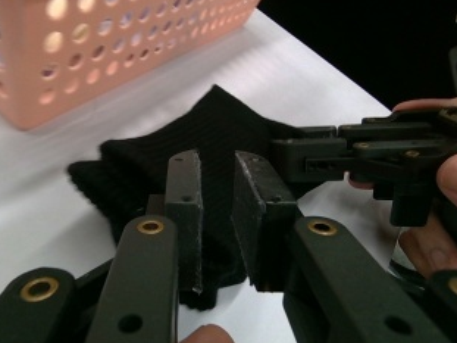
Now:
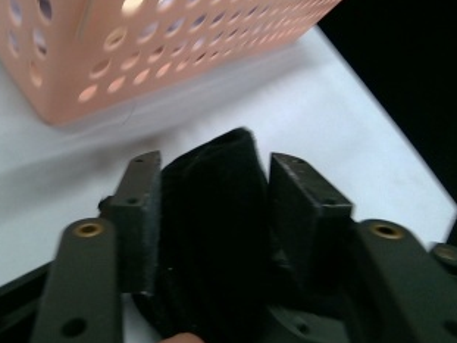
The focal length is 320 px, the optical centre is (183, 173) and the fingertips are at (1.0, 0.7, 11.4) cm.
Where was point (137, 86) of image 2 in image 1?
[92, 85]
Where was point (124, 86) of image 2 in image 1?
[79, 86]
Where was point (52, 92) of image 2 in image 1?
[17, 100]
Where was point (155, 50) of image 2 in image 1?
[95, 51]
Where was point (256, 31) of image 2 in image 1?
[192, 21]
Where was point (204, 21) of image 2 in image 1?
[132, 18]
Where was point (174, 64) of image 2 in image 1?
[120, 61]
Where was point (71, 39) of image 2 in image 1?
[18, 50]
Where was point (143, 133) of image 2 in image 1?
[107, 125]
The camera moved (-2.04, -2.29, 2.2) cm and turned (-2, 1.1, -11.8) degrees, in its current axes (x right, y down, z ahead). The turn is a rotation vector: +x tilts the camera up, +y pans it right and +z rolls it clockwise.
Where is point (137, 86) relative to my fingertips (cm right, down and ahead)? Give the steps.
Match in image 1: (92, 85)
Lens distortion: small
Corrected for the turn = (92, 85) rotated by (2, -1.1, 11.8) degrees = (106, 55)
Shift in x = 106 - 137 = -31 px
Pixels from centre = 106 - 183 = -77 px
Depth = (focal length * move right - pixels from centre * move ahead) / shift = (320 * (-2.04) - (-77) * 2.2) / (-31) = (-652.8 - (-169.4)) / (-31) = -483.4 / (-31) = 15.6 cm
Right of the camera = (x - centre x) * depth / focal length = (137 - 183) * 15.6 / 320 = -2.2 cm
Down from the camera = (y - centre y) * depth / focal length = (86 - 173) * 15.6 / 320 = -4.2 cm
From the fingertips = (right, down, depth) - fingertips = (-2.2, -4.2, 15.6) - (1.0, 0.7, 11.4) = (-3.2, -4.9, 4.2) cm
Would the fingertips close on that exact spot? no
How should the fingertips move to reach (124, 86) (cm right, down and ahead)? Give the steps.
Match in image 1: (79, 86)
Lens distortion: small
Corrected for the turn = (79, 86) rotated by (2, -1.1, 11.8) degrees = (93, 53)
Shift in y = 53 - 86 = -33 px
Pixels from centre = 53 - 173 = -120 px
Depth = (focal length * move down - pixels from centre * move ahead) / shift = (320 * (-2.29) - (-120) * 2.2) / (-33) = (-732.8 - (-264)) / (-33) = -468.8 / (-33) = 14.2 cm
Right of the camera = (x - centre x) * depth / focal length = (124 - 183) * 14.2 / 320 = -2.6 cm
Down from the camera = (y - centre y) * depth / focal length = (86 - 173) * 14.2 / 320 = -3.9 cm
From the fingertips = (right, down, depth) - fingertips = (-2.6, -3.9, 14.2) - (1.0, 0.7, 11.4) = (-3.6, -4.6, 2.8) cm
Would the fingertips close on that exact spot? no
